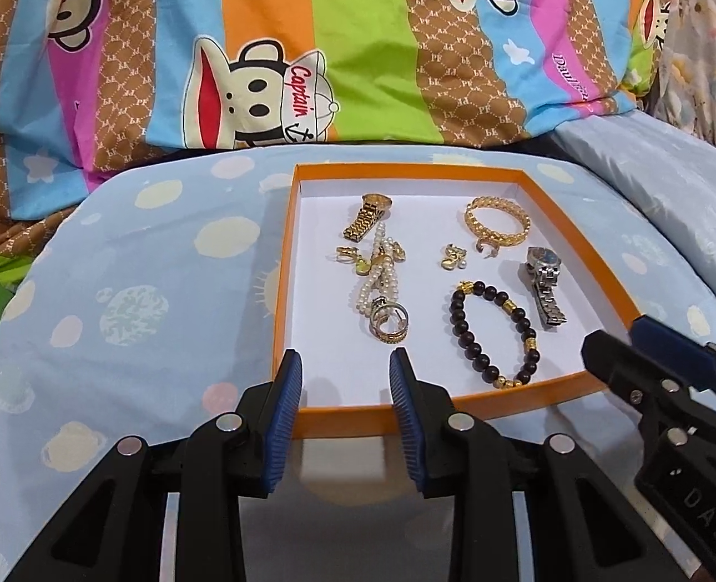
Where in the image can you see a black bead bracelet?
(492, 333)

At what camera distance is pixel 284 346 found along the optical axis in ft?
0.523

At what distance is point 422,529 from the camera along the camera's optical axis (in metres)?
0.113

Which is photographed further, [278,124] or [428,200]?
[278,124]

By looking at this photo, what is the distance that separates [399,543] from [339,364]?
0.302 ft

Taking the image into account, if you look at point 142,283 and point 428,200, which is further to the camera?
point 428,200

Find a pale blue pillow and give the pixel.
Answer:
[705,219]

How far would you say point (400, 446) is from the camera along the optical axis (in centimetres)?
13.9

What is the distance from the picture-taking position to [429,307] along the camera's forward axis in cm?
19.7

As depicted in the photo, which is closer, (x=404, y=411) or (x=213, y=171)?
(x=404, y=411)

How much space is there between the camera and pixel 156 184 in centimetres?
29.8

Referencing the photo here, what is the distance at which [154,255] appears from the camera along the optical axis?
0.725ft

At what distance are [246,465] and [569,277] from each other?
9.48 inches

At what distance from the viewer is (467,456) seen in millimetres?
68

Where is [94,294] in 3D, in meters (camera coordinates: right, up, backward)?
(-0.186, -0.006, -0.189)

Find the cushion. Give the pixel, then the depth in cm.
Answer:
(122, 308), 18.4 cm

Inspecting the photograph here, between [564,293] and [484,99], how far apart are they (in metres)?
0.333

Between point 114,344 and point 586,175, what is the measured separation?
0.531 metres

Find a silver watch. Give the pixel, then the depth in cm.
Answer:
(544, 283), 19.5 cm

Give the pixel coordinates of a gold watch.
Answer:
(368,216)

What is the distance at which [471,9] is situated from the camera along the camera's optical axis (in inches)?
16.14

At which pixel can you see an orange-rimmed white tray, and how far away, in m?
(339, 422), 0.130 m

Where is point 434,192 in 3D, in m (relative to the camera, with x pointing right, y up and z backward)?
(0.068, 0.086, -0.288)
